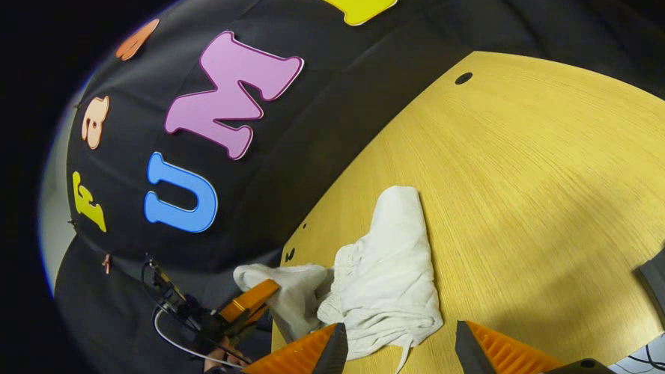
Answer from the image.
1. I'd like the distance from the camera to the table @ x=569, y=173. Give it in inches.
6.3
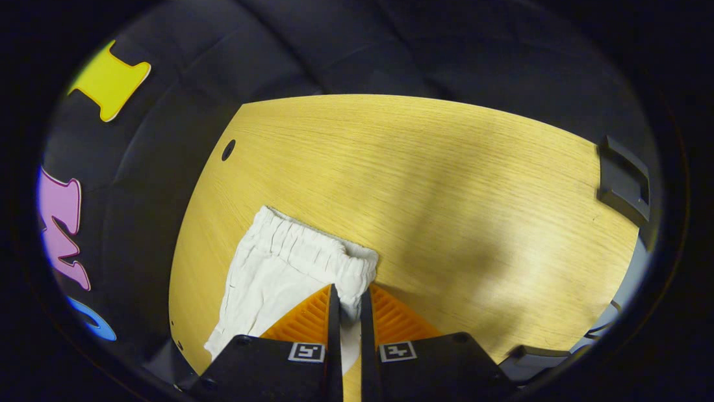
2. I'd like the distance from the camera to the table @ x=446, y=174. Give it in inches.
5.9
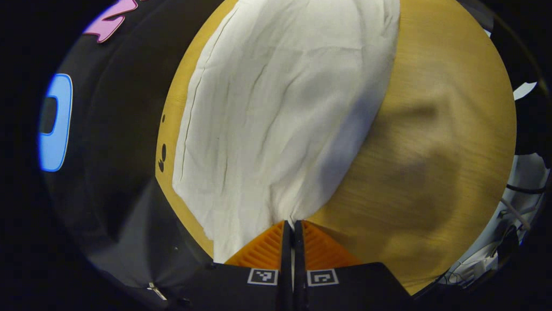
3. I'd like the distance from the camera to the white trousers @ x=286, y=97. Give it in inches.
6.0
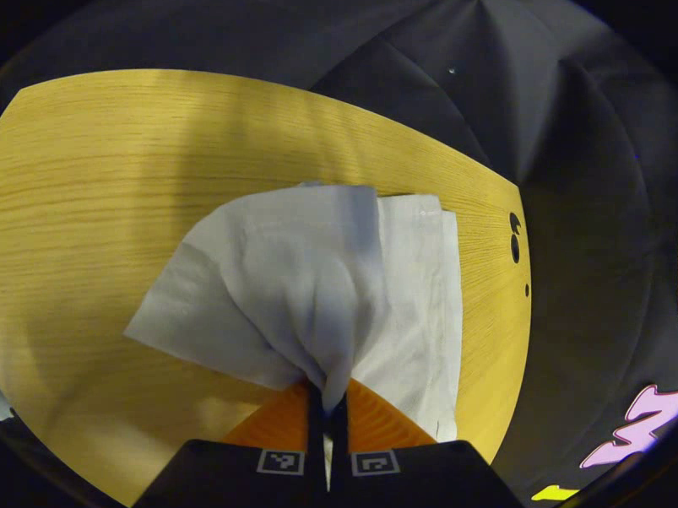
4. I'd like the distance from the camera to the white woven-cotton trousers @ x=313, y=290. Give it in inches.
5.1
